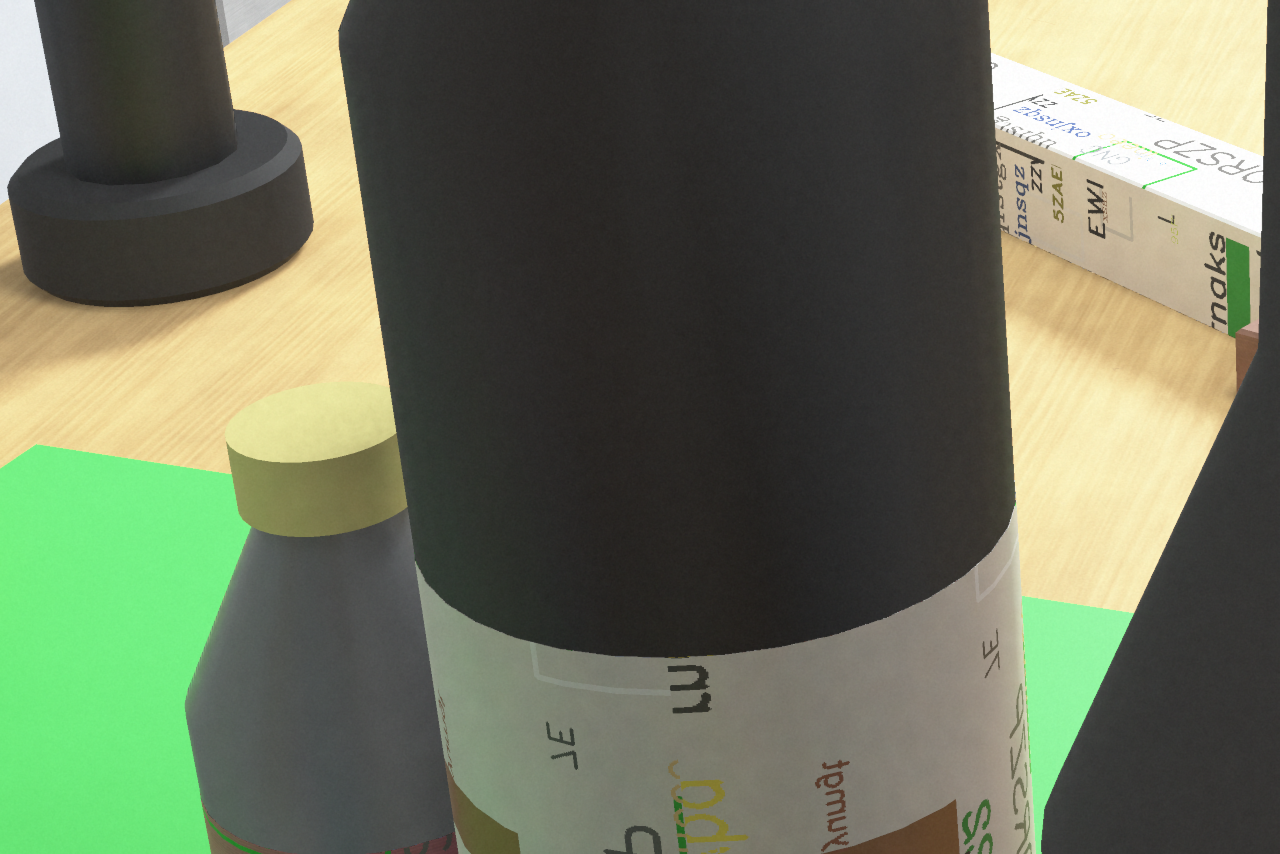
> Camera distance of the bottle seen at [320, 644]?
0.480m
> Point [616, 743] — depth?
0.414m
> Does the camera see point [705, 549] from a shorter distance than point [1195, 244]?
yes
> How far into the scene is point [1010, 181], counting from the camera?
0.932m
> Camera distance of point [268, 169]?
0.967m
> does the camera sit more than 0.5m from point [566, 431]
no
> Depth reading at point [674, 791]?
0.415m
> So how far is point [616, 743] from the bottle seen at [320, 644]?
0.082m
